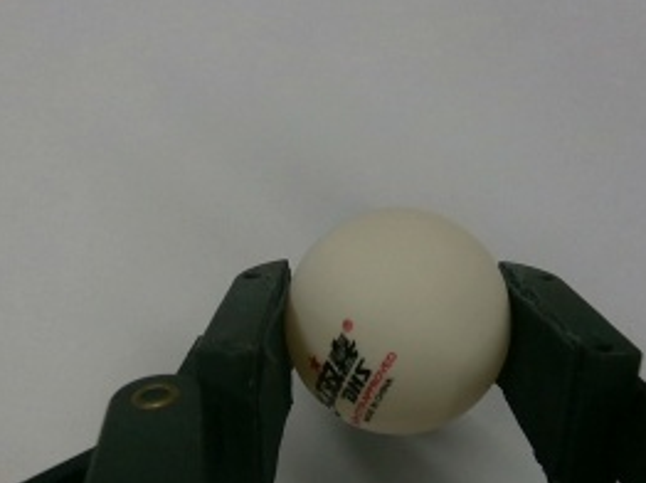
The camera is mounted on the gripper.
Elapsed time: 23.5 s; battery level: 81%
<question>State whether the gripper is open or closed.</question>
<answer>Closed around an object.</answer>
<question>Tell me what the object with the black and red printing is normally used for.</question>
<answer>It is normally used for playing table tennis.</answer>
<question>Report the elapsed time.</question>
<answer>The elapsed time is 23.5 seconds.</answer>
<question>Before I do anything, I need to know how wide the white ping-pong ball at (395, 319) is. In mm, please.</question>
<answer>32 mm</answer>
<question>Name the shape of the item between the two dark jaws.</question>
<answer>Round, like a sphere.</answer>
